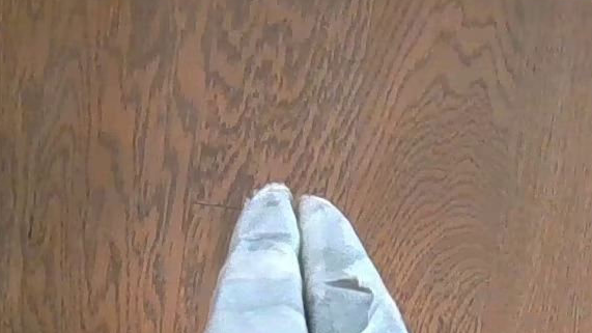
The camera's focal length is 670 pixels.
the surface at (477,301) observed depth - 59 centimeters
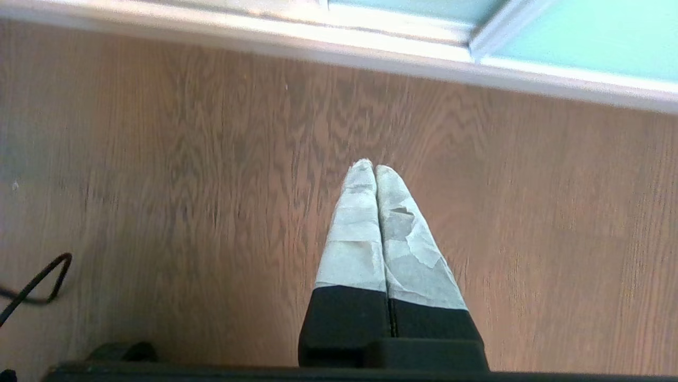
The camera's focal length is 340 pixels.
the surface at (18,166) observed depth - 56 centimeters
